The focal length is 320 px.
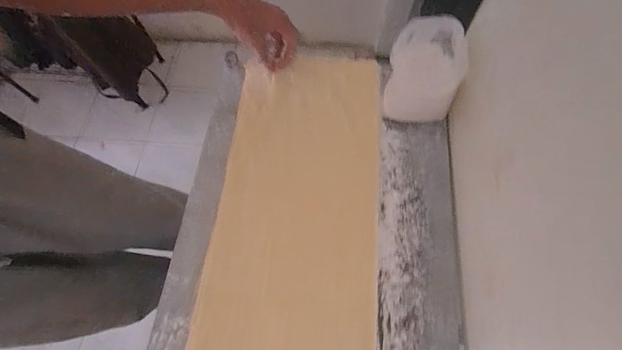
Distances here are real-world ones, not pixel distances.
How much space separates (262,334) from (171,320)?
0.118 meters

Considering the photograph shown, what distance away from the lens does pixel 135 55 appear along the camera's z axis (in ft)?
4.755

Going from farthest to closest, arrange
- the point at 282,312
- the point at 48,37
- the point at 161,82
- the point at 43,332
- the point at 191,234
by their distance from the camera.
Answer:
1. the point at 161,82
2. the point at 48,37
3. the point at 43,332
4. the point at 191,234
5. the point at 282,312

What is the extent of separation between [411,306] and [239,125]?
14.39 inches

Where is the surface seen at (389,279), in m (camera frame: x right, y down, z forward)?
(0.107, 0.141, 0.429)

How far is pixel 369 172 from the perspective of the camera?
48.5 centimetres

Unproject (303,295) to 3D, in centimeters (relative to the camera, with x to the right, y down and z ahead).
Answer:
(-0.9, 15.9, 42.3)

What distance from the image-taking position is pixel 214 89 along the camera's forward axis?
1564mm

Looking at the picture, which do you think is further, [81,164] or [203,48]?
[203,48]

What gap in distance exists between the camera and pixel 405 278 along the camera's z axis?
1.402 ft

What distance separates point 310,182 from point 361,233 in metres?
0.107

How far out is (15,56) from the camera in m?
1.249

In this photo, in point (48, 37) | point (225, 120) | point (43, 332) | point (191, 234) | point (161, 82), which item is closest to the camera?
point (191, 234)

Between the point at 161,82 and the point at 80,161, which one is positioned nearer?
the point at 80,161

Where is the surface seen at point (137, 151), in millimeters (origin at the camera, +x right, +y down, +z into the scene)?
(-742, -99, 1383)

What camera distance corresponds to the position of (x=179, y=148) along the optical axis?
143.5 centimetres

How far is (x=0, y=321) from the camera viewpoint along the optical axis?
0.502m

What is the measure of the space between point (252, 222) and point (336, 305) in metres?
0.164

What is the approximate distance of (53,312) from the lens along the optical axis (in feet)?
1.934

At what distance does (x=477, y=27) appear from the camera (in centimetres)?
41.3

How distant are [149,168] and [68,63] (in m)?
0.511

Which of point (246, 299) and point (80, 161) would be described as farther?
point (80, 161)

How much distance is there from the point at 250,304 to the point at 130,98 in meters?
1.332
